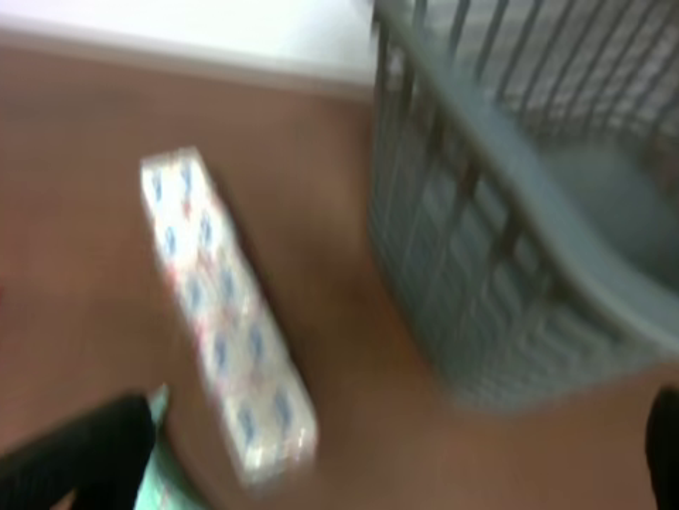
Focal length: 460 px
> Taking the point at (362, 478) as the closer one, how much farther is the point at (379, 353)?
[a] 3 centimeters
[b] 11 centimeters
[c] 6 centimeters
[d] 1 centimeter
[c]
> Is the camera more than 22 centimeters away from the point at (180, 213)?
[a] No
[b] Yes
[b]
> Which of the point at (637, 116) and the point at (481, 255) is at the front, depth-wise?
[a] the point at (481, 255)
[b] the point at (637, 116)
[a]
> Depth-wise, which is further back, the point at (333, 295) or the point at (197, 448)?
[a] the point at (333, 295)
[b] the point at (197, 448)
[a]
